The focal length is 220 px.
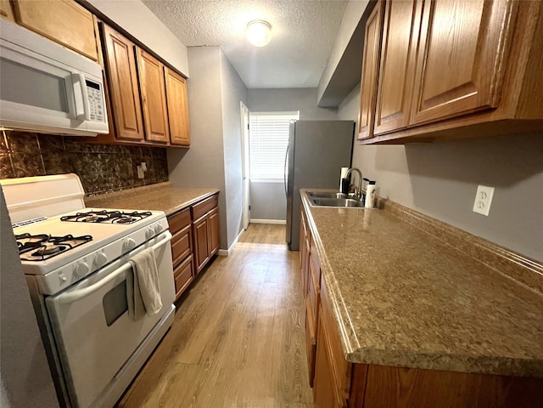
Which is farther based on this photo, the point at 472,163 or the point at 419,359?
the point at 472,163

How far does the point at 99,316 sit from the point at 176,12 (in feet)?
7.83

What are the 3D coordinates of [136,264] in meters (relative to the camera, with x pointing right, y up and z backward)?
(-0.75, -0.34, -1.22)

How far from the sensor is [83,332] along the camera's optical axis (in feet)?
3.21

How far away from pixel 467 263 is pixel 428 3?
0.96 m

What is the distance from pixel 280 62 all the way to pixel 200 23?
1.16 meters

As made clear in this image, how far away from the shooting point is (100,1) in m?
1.45

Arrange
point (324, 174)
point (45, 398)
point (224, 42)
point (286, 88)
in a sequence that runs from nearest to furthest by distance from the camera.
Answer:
point (45, 398)
point (224, 42)
point (324, 174)
point (286, 88)

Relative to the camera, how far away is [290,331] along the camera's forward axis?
1739mm

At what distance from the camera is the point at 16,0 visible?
104 cm

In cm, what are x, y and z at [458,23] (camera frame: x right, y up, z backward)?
(54, 52, -63)

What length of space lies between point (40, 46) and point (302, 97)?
11.7 feet

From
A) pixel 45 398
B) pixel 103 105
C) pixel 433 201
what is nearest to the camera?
pixel 45 398

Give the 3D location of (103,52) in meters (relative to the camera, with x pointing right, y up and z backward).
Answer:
(-1.20, 1.09, -1.58)

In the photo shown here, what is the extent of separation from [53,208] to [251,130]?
10.8 feet

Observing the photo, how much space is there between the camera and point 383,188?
1.81m

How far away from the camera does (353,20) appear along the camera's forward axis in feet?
5.27

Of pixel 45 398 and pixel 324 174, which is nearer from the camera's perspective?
pixel 45 398

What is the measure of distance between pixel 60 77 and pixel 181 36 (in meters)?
1.64

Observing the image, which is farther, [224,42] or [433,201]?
[224,42]

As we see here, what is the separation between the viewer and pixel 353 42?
1.72 metres

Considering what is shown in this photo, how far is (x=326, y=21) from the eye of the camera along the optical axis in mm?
2035

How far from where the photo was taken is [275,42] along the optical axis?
7.91 feet
